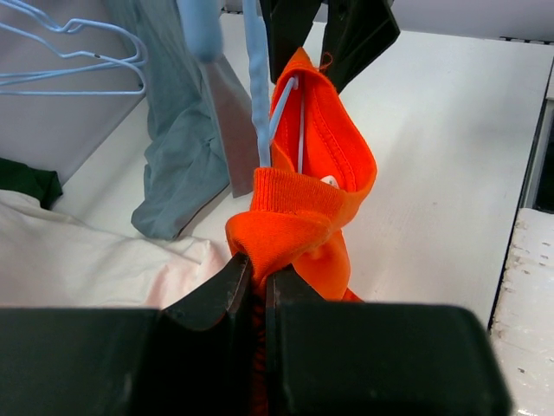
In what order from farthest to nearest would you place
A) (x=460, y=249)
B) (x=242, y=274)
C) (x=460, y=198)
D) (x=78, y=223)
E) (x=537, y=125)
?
(x=78, y=223) → (x=537, y=125) → (x=460, y=198) → (x=460, y=249) → (x=242, y=274)

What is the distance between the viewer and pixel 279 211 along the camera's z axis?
11.9 cm

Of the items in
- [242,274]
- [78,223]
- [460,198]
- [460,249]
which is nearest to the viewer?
[242,274]

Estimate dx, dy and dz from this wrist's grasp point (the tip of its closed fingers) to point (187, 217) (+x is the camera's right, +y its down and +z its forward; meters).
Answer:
(-0.122, -0.010, 0.351)

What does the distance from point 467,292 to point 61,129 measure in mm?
708

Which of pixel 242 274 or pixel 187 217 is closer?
pixel 242 274

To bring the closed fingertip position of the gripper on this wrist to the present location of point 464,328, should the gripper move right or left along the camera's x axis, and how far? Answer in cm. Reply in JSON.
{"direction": "right", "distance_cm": 2.4}

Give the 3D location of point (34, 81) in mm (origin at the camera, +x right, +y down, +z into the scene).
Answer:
(-402, -220, 561)

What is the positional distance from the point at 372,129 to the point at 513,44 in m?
0.304

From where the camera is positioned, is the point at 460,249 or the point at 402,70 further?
the point at 402,70

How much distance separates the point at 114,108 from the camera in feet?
2.304

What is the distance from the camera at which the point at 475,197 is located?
44.8 centimetres

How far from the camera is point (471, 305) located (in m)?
0.381

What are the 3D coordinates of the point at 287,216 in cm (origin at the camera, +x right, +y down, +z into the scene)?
(0.5, 0.1, 11.6)

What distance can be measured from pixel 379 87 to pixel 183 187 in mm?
377

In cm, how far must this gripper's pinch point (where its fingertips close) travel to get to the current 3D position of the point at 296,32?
21.4

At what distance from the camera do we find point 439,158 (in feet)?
1.614

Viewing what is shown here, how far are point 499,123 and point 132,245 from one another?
571 mm

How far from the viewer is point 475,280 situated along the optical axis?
1.292ft

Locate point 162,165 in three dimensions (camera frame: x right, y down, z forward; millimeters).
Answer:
(-178, -75, 540)

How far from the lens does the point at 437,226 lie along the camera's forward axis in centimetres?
43.8

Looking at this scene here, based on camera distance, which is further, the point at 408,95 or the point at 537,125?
the point at 408,95

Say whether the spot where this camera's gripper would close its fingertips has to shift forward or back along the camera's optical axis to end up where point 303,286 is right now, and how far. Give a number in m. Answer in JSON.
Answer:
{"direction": "back", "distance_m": 0.054}

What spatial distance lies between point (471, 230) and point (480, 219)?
0.020 metres

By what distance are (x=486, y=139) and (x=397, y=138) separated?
0.124m

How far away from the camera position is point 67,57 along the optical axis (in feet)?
1.889

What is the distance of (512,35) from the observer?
619mm
